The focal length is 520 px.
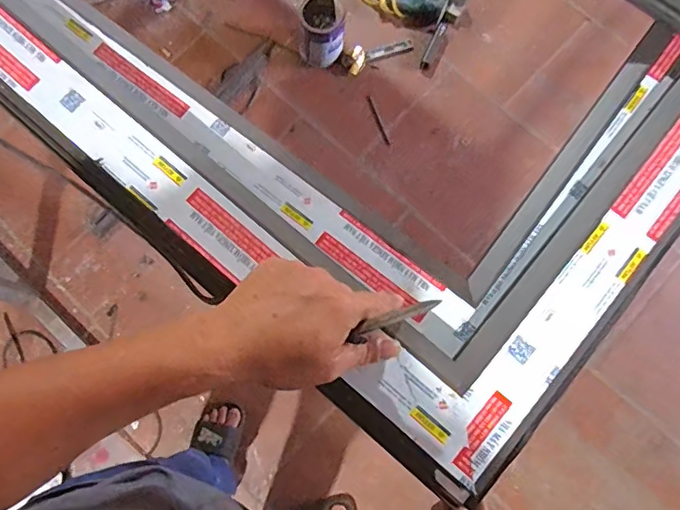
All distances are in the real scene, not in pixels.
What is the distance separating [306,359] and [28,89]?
35.8 centimetres

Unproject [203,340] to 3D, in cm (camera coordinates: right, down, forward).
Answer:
(-9.0, 5.6, 33.6)

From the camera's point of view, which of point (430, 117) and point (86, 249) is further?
point (430, 117)

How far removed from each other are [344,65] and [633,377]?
1.13 meters

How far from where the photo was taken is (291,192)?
494 mm

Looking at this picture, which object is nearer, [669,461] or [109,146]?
[109,146]

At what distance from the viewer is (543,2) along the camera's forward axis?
5.315 ft

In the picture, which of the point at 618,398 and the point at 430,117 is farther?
the point at 430,117

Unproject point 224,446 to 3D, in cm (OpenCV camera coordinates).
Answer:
(-27.3, 45.1, 120.9)

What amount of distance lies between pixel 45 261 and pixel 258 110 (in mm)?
711

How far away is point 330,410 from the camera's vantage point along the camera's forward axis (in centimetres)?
128.4

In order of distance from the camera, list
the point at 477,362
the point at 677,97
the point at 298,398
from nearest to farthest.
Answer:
the point at 477,362, the point at 677,97, the point at 298,398

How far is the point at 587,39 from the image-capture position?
157.9 cm

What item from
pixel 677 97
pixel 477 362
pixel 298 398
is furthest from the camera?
pixel 298 398

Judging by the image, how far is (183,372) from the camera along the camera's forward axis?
332 mm

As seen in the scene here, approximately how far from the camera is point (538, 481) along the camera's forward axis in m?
1.32

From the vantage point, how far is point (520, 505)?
1.31m

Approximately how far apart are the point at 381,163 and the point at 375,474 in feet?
2.67

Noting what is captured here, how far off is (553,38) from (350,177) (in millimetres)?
739

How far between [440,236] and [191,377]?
44.38 inches

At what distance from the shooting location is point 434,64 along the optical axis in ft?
5.06

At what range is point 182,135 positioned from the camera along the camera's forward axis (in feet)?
1.65

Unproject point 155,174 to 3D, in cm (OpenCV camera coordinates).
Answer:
(-16.2, -7.0, 44.4)
